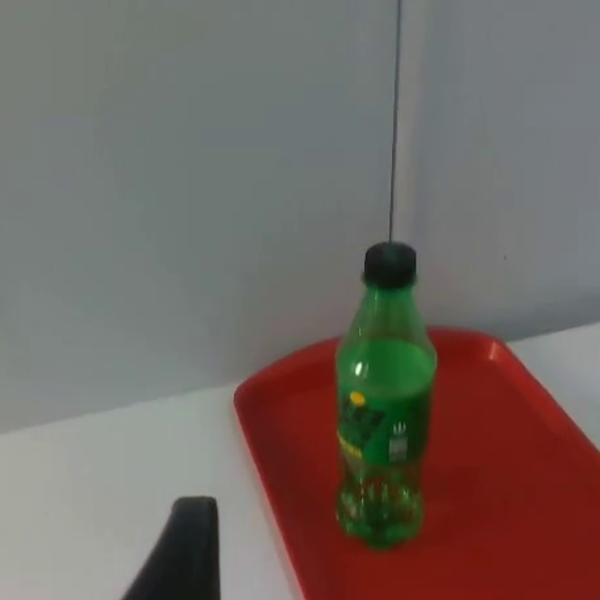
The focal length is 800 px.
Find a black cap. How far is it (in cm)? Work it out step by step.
Location: (390, 259)
Endpoints: (365, 265), (415, 265)
Size in the image = 415 − 365 = 50 px
Real size ≈ 2.7 cm
Distance = focal length × real size / size in the image = 800 × 2.7 / 50 = 43.2 cm
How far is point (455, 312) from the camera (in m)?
0.758
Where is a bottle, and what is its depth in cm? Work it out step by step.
Location: (387, 354)
Endpoints: (338, 394), (430, 394)
Size in the image = 430 − 338 = 92 px
Real size ≈ 5.5 cm
Distance = focal length × real size / size in the image = 800 × 5.5 / 92 = 47.8 cm
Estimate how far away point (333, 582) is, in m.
0.566
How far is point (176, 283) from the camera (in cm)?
66.2
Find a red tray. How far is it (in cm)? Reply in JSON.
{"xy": [516, 549], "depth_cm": 57.3}
